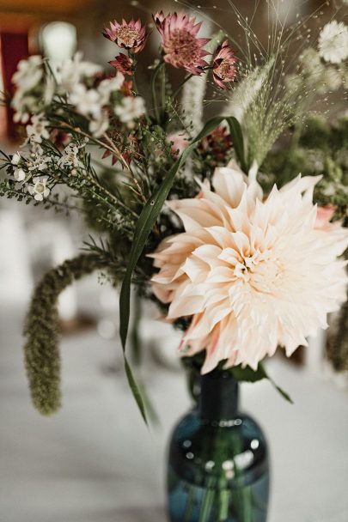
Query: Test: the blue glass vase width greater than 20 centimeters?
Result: no
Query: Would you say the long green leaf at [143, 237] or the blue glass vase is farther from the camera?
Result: the blue glass vase
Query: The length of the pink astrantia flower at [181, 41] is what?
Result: 4 centimeters
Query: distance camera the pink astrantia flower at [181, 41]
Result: 41 centimeters
